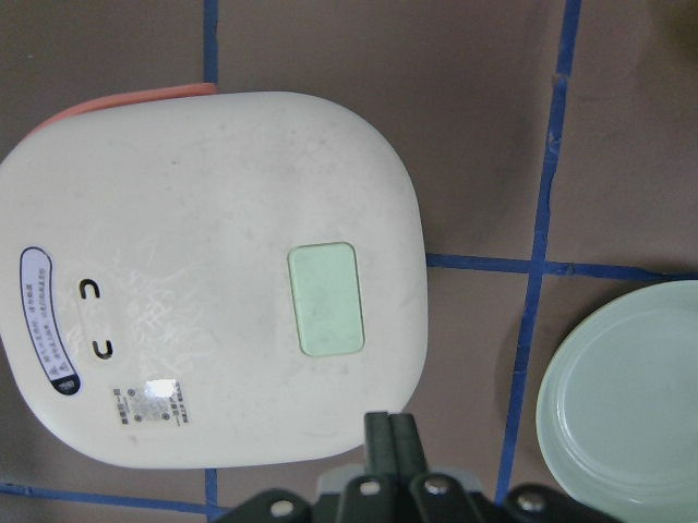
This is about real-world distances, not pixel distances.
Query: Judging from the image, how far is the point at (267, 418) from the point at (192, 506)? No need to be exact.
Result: 12 inches
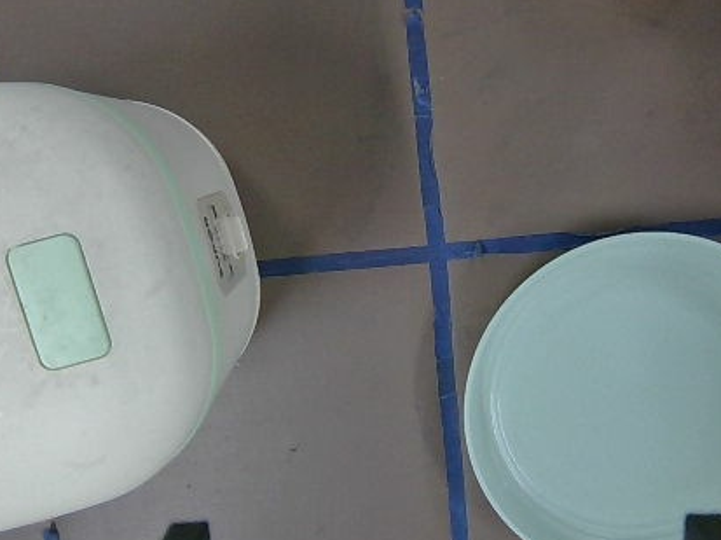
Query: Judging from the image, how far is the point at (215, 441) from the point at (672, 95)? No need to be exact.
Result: 13 inches
